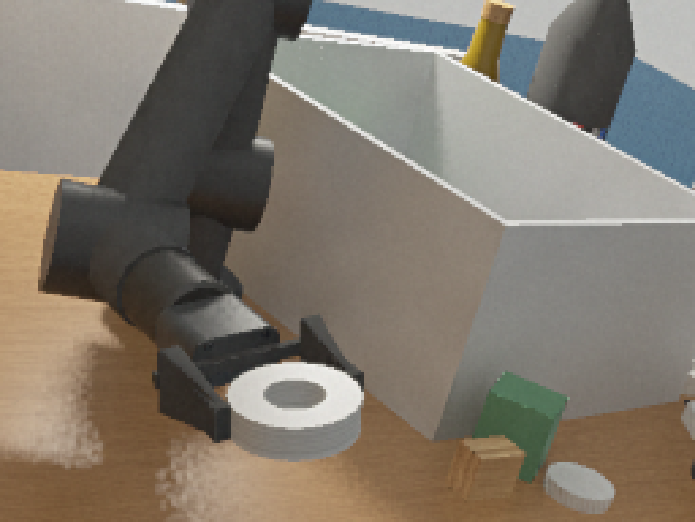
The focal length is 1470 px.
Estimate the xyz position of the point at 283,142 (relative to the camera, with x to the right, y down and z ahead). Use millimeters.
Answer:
(-49, -92, 1157)

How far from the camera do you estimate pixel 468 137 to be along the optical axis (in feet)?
4.626

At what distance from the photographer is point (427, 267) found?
104.2cm

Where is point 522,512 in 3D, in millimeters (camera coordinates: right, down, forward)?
(118, 169, 983)

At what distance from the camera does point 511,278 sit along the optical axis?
101.6cm

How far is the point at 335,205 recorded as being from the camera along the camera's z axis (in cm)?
111.4

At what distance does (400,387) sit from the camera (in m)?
1.066

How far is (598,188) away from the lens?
4.242 ft

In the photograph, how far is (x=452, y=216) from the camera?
3.356 feet

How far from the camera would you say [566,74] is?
138.9 cm

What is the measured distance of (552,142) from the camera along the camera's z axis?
1.332 m

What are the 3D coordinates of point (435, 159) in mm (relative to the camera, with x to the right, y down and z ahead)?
(87, -100, 1444)
